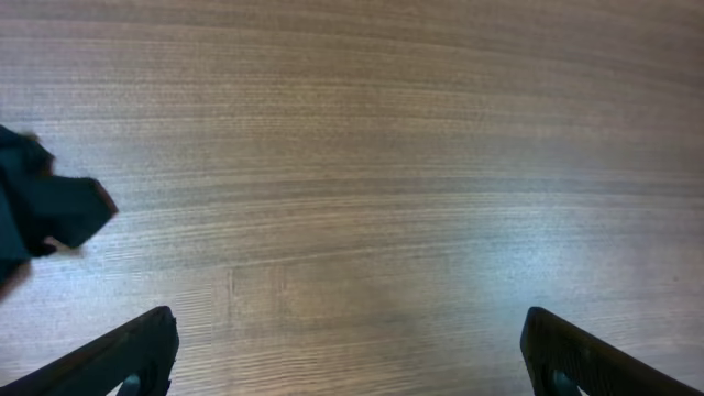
Compute the depth of the black garment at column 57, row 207 in camera coordinates. In centimetres, please. Roughly is fine.
22
L/R offset to the black garment from the tips? In centimetres, please. Roughly is fine.
18 to the left
